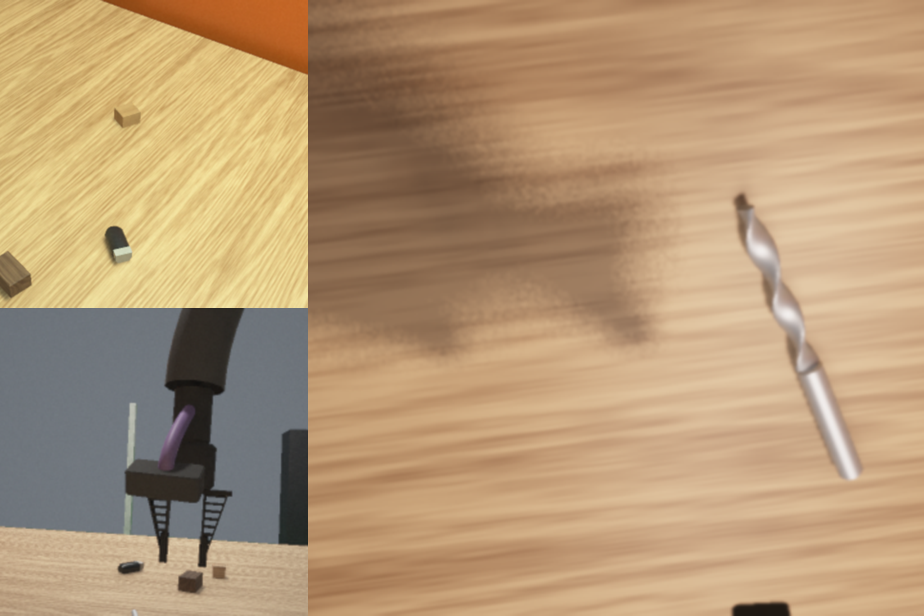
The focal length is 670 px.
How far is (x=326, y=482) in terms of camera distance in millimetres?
185

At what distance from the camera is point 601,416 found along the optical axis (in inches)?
6.87

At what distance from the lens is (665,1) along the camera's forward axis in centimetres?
13.7

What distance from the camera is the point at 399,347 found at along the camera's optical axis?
16.9 cm

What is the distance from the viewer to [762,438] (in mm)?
176

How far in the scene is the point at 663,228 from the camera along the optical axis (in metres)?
0.155

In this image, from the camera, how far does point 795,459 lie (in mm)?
178

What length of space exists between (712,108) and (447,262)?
0.070 m

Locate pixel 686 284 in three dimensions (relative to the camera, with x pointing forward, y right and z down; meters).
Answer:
(0.160, 0.017, -0.006)

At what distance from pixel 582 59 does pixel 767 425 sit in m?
0.101

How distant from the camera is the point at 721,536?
0.618ft

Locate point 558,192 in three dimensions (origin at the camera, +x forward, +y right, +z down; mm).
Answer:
(153, -13, -26)

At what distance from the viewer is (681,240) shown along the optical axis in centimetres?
15.6

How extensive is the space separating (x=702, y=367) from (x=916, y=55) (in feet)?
0.285

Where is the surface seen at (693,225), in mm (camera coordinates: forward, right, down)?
(154, 18, -19)

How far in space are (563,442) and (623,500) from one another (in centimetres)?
2.5
